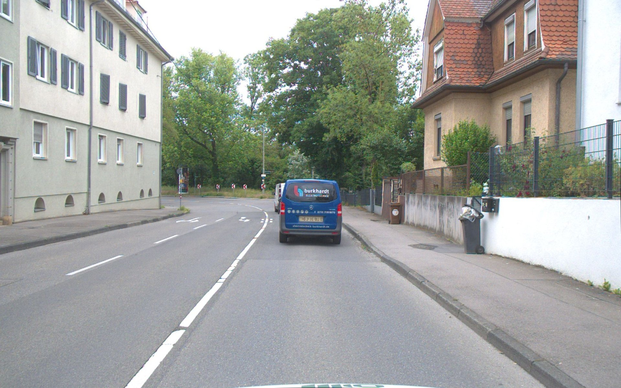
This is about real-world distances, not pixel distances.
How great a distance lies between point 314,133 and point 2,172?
1198 inches

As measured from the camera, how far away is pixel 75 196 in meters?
24.6

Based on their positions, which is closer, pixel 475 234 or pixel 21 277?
pixel 21 277

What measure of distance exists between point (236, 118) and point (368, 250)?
63.0 meters

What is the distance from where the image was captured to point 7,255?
39.9 ft

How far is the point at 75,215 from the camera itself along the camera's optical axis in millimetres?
24397

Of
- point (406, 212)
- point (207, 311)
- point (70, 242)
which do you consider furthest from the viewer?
point (406, 212)

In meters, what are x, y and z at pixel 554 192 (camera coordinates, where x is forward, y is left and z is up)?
(11.13, -5.10, -0.04)

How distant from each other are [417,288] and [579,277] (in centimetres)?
271

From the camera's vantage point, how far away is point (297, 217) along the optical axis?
14.6m

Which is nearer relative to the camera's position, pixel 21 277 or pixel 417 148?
pixel 21 277

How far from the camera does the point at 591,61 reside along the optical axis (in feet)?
35.1

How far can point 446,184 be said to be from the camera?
1680 cm

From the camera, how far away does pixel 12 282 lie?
28.0 feet

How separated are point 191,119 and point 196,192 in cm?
1182

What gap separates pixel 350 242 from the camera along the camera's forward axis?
52.0 ft

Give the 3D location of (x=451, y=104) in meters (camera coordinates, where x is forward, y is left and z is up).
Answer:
(20.41, -5.29, 3.21)

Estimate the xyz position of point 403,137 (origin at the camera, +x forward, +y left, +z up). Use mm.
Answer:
(29118, -4908, 2825)

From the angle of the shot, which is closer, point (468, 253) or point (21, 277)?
point (21, 277)

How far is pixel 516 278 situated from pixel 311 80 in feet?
130

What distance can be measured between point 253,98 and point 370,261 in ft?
227

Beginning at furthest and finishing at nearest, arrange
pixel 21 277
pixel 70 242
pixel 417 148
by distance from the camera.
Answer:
pixel 417 148, pixel 70 242, pixel 21 277

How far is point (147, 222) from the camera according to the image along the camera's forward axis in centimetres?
2449
